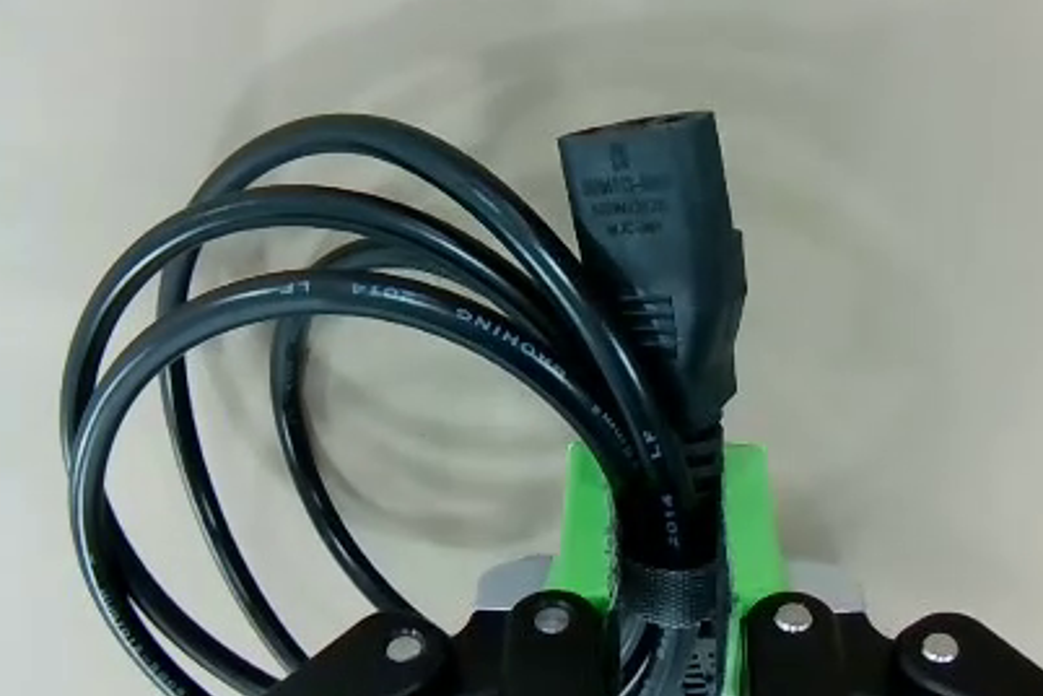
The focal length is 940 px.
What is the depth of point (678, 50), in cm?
17.6
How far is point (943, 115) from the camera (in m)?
0.177
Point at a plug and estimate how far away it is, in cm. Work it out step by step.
Location: (657, 227)
Edges: (621, 319), (745, 292)
Size in the image = √((745 − 621)² + (319 − 292)²) = 127 px
Actual size ≈ 1.8 cm
Distance = focal length × actual size ÷ size in the image = 940 × 1.8 ÷ 127 = 13.3 cm
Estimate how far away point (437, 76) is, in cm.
18.1
